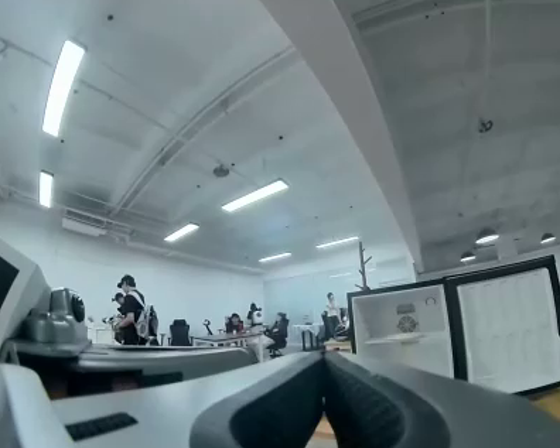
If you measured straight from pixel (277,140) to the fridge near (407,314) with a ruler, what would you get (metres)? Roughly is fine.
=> 2.9
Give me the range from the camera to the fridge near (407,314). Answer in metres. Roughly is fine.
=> 0.8
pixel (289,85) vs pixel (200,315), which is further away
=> pixel (200,315)
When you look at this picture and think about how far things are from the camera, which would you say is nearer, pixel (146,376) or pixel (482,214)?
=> pixel (146,376)
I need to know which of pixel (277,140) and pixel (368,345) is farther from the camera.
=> pixel (277,140)
